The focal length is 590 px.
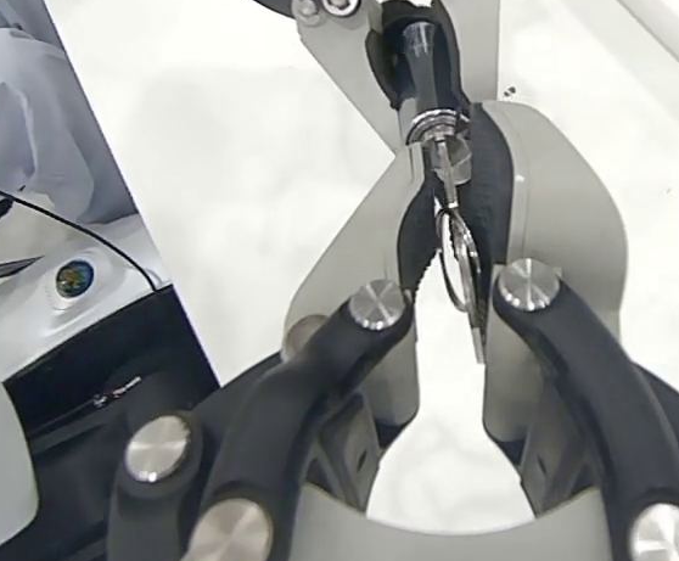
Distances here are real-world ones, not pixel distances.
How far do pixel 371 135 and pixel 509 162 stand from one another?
356mm

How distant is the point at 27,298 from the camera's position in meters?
0.84

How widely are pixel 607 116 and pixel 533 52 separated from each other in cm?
7.7

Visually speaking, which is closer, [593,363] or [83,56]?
[593,363]

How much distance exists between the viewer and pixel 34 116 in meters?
0.71

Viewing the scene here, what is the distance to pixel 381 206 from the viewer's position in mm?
113

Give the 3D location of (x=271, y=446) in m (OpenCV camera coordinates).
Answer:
(-0.008, 0.019, 0.077)

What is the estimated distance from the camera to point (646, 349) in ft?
1.21

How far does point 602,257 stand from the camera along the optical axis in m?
0.09

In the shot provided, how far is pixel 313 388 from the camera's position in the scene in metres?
0.08

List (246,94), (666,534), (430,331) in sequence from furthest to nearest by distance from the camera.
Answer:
(246,94), (430,331), (666,534)

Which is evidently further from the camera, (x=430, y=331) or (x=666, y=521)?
(x=430, y=331)

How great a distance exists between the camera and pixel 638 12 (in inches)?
14.19

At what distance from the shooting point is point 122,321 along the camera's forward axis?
82.2 cm

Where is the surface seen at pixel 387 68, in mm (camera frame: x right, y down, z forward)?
(11, -62, 164)

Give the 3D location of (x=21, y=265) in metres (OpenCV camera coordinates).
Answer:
(-0.461, -0.029, 0.959)

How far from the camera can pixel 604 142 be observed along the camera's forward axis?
0.39 meters

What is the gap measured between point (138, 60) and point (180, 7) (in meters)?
0.06

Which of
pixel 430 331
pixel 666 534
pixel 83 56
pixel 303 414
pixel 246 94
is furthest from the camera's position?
pixel 83 56

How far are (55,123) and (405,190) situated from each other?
721 millimetres

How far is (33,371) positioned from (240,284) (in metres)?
0.48

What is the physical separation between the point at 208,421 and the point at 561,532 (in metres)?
0.05

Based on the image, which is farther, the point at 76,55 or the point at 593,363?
the point at 76,55
